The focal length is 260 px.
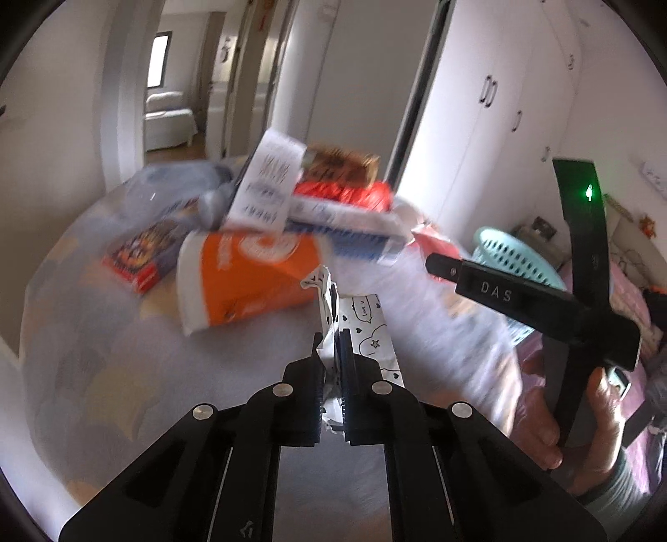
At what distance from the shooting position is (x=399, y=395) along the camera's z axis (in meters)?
0.073

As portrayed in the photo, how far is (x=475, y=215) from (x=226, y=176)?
126.1 cm

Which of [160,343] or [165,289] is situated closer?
[160,343]

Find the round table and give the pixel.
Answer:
(104, 355)

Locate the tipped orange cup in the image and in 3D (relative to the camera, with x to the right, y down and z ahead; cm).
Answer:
(250, 279), at (-5.4, 0.3, 16.3)

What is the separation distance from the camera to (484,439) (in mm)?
49

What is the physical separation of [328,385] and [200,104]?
15.120 feet

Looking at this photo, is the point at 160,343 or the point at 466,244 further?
the point at 466,244

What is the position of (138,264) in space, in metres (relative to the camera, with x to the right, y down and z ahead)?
(-0.163, -0.009, 0.170)

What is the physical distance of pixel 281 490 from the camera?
0.356 feet

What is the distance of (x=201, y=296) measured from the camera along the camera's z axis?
145mm

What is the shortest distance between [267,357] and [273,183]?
0.156m

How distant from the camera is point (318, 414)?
6.7 centimetres

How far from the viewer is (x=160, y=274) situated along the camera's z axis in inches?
7.13

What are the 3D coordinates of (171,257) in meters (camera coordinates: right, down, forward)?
(-0.142, -0.016, 0.193)

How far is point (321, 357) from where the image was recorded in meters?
0.095

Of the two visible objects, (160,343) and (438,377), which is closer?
(160,343)

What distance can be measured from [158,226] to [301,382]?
0.752 feet

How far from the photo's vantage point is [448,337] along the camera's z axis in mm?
224
